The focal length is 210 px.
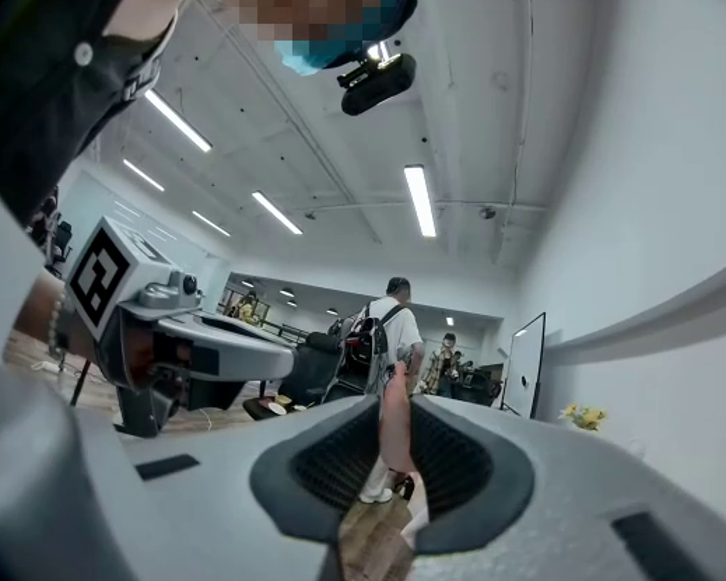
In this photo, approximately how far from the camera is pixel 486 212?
2.08 meters

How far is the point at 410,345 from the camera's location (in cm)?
132.1

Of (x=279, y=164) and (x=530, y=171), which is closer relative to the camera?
(x=530, y=171)

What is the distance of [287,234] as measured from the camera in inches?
237.87

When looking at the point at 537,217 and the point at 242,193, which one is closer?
the point at 537,217

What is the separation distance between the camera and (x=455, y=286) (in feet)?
11.91

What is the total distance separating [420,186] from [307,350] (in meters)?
2.02

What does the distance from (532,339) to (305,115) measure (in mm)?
3563

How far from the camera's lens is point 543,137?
1.19 m

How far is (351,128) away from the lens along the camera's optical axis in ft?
7.42

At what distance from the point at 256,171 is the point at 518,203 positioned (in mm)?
4632

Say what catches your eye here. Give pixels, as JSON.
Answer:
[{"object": "pale pink shrimp", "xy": [390, 423]}]

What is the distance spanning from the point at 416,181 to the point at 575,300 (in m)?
1.80

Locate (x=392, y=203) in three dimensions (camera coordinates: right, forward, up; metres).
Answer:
(0.391, 2.815, 1.214)

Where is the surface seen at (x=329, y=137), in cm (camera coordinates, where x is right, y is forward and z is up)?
(-49.1, 248.9, 201.9)

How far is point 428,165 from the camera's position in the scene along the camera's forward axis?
7.908ft

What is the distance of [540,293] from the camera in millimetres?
1866

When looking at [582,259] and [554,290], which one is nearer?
[582,259]
